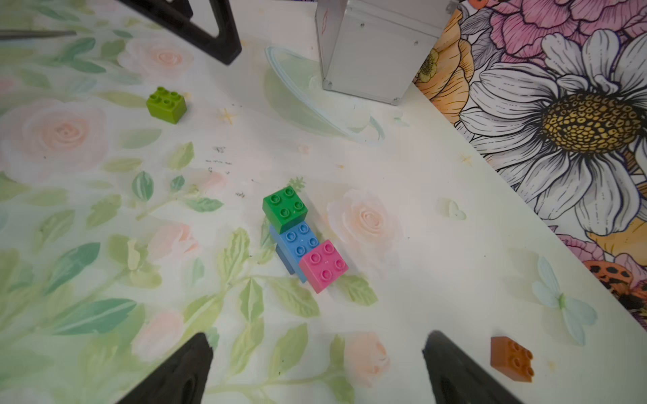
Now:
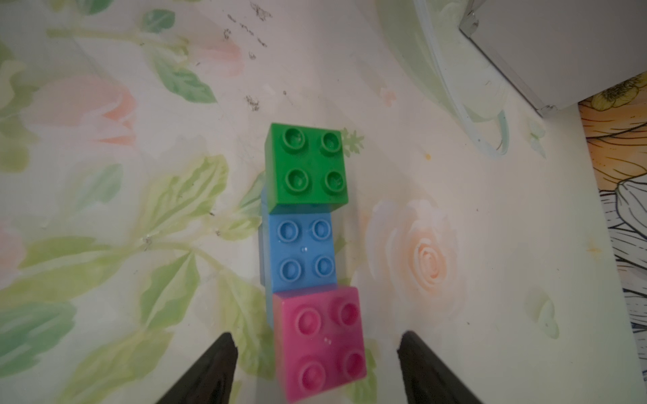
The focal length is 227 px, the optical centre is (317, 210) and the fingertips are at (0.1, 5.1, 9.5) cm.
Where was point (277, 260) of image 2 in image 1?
[292, 250]
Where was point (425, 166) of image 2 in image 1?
[343, 172]
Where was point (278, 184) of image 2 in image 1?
[278, 217]
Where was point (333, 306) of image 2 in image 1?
[322, 249]
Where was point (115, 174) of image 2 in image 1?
[199, 262]
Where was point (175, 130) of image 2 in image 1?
[213, 228]
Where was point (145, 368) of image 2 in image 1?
[259, 337]
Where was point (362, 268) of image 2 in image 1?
[336, 241]
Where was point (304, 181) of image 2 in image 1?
[287, 211]
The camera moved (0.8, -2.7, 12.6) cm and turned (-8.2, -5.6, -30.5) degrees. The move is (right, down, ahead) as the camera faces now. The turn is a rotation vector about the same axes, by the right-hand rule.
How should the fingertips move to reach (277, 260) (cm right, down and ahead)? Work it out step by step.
Same point in image 1: (292, 250)
Lens distortion: small
Corrected for the turn = (292, 250) rotated by (8.2, 5.6, 30.5) degrees = (305, 206)
Shift in y = 206 - 260 = -54 px
Pixels from centre = 206 - 210 = -4 px
Depth = (focal length * move down - pixels from centre * move ahead) / shift = (227 * (-2.7) - (-4) * 12.6) / (-54) = (-612.9 - (-50.4)) / (-54) = -562.5 / (-54) = 10.4 cm
Right of the camera: about -1.9 cm
Down from the camera: about 2.1 cm
From the fingertips = (right, down, depth) - fingertips = (-1.9, 2.1, 10.4) - (0.1, 5.1, 9.5) = (-2.0, -3.0, 0.9) cm
Would the fingertips close on that exact spot? no
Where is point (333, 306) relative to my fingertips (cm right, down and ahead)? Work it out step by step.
Same point in image 1: (322, 249)
Lens distortion: small
Corrected for the turn = (322, 249) rotated by (8.2, 5.6, 30.5) degrees = (331, 221)
Shift in y = 221 - 306 = -85 px
Pixels from centre = 221 - 210 = 11 px
Depth = (focal length * move down - pixels from centre * move ahead) / shift = (227 * (-2.7) - 11 * 12.6) / (-85) = (-612.9 - 138.6) / (-85) = -751.5 / (-85) = 8.8 cm
Right of the camera: about 0.6 cm
Down from the camera: about 3.5 cm
From the fingertips = (right, down, depth) - fingertips = (0.6, 3.5, 8.8) - (0.1, 5.1, 9.5) = (0.5, -1.6, -0.7) cm
Would the fingertips close on that exact spot? maybe
